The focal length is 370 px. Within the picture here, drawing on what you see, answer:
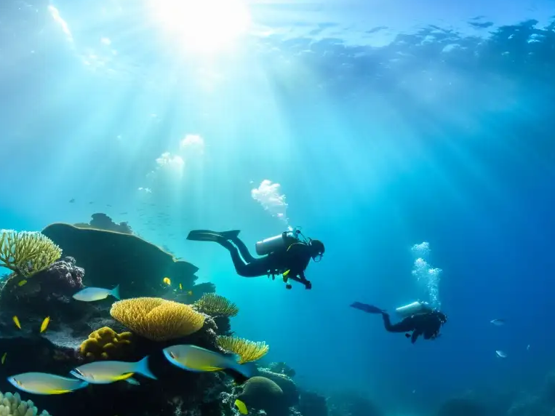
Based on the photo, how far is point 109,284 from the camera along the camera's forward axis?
9.33m

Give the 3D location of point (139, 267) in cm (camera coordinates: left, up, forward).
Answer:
(361, -158, 968)

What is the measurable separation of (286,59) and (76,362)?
24.7 meters

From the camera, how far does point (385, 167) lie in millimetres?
44767

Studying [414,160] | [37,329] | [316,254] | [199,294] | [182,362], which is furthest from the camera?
[414,160]

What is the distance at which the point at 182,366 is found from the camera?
3.22 meters

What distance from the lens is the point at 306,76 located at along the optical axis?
27917 millimetres

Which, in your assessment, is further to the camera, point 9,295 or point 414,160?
point 414,160

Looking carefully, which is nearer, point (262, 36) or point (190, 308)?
point (190, 308)

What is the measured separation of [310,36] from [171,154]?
863 inches

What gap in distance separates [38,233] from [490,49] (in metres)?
28.5

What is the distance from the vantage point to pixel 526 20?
23.1m

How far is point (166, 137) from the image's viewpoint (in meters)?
37.6

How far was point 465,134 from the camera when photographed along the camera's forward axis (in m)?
37.4

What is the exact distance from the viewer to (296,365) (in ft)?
182

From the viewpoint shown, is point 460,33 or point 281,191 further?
point 281,191

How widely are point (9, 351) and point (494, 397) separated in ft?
115

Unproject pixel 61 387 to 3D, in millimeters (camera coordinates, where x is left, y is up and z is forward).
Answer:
(2066, -1724, 3475)

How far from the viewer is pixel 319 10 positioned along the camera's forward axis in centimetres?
2209

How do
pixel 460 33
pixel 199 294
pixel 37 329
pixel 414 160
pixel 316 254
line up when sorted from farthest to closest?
pixel 414 160 > pixel 460 33 > pixel 199 294 > pixel 316 254 > pixel 37 329

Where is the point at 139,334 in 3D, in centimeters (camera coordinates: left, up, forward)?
(188, -174, 496)

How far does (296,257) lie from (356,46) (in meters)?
20.6

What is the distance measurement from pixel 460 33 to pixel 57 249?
85.0 ft
